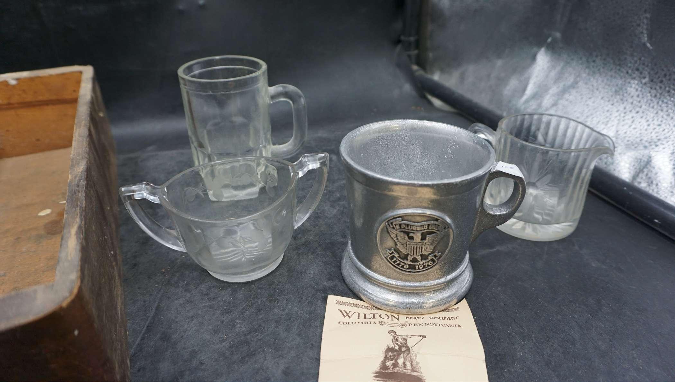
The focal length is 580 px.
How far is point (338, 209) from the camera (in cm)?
50.5
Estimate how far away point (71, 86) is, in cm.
55.6
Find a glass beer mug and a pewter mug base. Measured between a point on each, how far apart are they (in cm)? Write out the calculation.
Glass beer mug: at (236, 109), depth ≈ 48.4 cm
Pewter mug base: at (406, 289), depth ≈ 37.0 cm
Gap across the image ≈ 18.2 cm
Depth gap = 48.4 - 37.0 = 11.4 cm
Total distance = √(gap across the image² + depth gap²) = √(18.2² + 11.4²) = 21.5 cm
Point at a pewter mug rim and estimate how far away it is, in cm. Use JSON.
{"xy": [415, 183], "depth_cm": 32.1}
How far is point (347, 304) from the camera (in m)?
0.392
